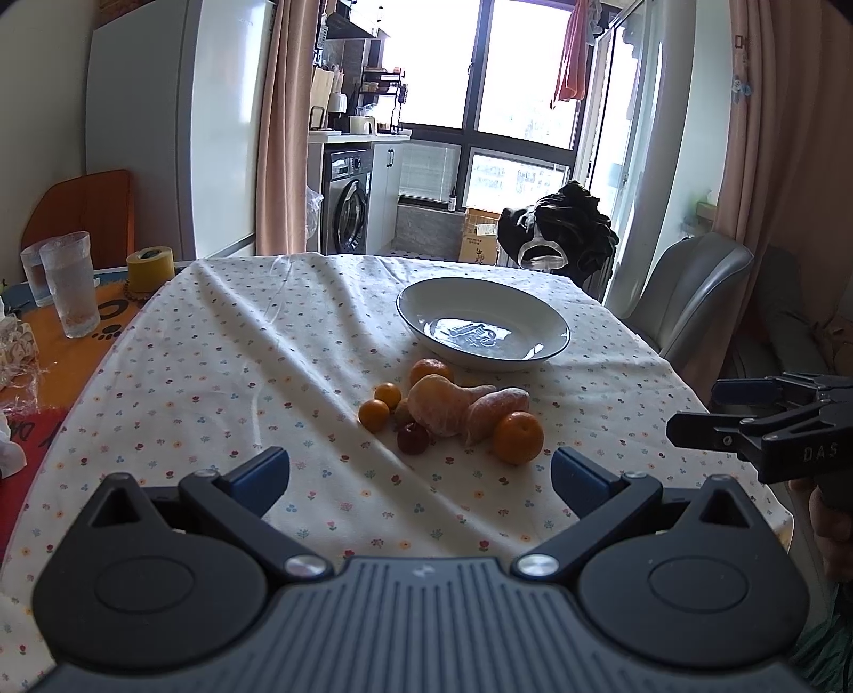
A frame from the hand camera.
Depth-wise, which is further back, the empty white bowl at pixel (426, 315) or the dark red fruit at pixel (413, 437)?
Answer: The empty white bowl
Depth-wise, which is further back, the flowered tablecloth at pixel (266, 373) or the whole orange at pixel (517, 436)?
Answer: The flowered tablecloth
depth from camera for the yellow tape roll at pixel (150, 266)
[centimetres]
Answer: Approximately 48.1 cm
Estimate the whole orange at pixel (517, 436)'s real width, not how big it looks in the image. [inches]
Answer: Approximately 1.7 in
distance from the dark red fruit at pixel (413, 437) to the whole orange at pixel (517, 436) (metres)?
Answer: Approximately 0.081 m
